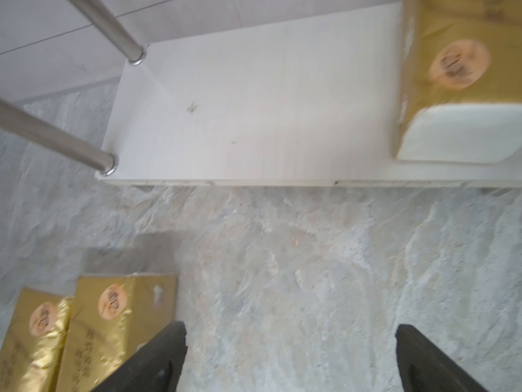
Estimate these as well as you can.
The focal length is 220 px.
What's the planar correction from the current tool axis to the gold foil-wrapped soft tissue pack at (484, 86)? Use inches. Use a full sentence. The alignment correction needed for the gold foil-wrapped soft tissue pack at (484, 86) in the tool frame is 4.7in right and 3.5in up.
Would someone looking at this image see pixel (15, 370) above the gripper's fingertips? No.
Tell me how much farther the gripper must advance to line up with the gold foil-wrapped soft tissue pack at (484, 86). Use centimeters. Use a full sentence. Counting only the direction the gripper points, the gold foil-wrapped soft tissue pack at (484, 86) is ahead of the jaw tips by 8.9cm.
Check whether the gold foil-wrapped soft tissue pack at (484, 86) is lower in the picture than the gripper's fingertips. No.
